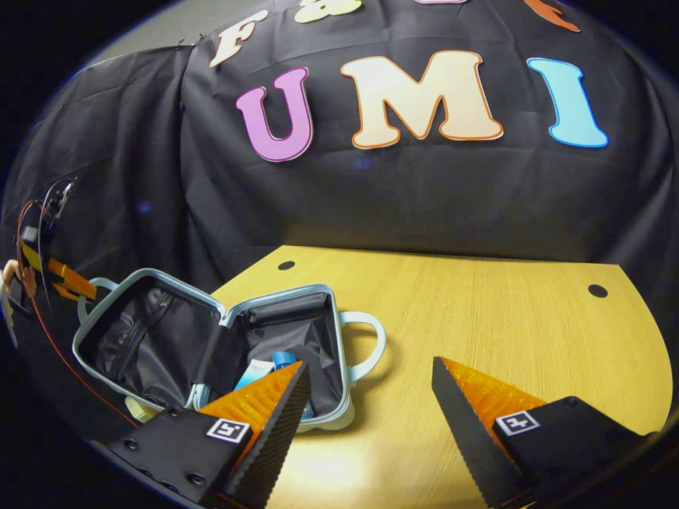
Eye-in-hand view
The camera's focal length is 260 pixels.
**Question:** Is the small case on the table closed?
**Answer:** No, it's open.

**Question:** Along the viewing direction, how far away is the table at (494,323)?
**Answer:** Around 0.384 m

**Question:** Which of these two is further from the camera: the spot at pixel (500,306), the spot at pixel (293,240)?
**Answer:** The spot at pixel (293,240)

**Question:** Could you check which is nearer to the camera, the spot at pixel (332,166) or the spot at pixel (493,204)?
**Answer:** The spot at pixel (493,204)

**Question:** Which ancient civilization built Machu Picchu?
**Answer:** The Inca.

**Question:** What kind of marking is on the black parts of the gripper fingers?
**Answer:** Each one has a small square black-and-white marker tag on it.

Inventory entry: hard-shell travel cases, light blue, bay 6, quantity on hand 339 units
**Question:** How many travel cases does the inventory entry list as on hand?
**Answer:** The entry lists 339 units on hand.

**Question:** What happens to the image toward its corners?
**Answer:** It goes dark, as with a fisheye lens.

